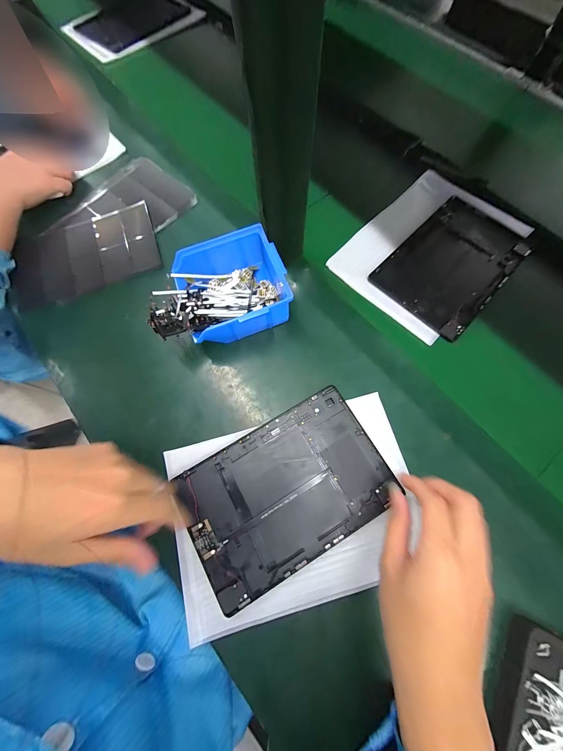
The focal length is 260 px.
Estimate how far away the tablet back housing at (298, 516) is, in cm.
31.4
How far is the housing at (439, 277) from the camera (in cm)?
41.6
